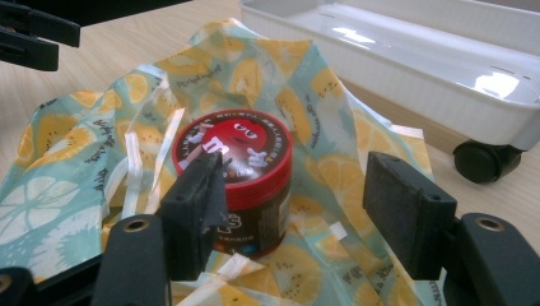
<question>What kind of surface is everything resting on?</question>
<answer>A light wood-grain surface</answer>
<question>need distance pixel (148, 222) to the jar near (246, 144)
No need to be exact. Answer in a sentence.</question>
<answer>The distance separating pixel (148, 222) and the jar near (246, 144) is roughly 9 cm.</answer>
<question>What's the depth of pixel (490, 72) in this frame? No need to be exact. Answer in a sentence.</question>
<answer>From where the picture was taken, pixel (490, 72) is about 28 cm away.</answer>
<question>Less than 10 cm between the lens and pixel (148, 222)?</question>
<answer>yep</answer>
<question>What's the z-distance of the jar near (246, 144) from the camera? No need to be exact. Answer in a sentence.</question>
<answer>The jar near (246, 144) sits 15 cm from the camera.</answer>
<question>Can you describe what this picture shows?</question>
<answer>A small dark jar with a red lid sits on a crumpled fruit-print wrapping or bag between black gripper fingers, with a white plastic tray or bin behind it.</answer>
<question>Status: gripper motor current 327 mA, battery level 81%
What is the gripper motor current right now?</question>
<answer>The gripper motor current is 327 mA.</answer>
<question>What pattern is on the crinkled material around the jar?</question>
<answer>It has yellow citrus fruit slices printed on a light blue-green background.</answer>
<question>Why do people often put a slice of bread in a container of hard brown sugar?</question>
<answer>The sugar takes up moisture from the bread and becomes soft again.</answer>
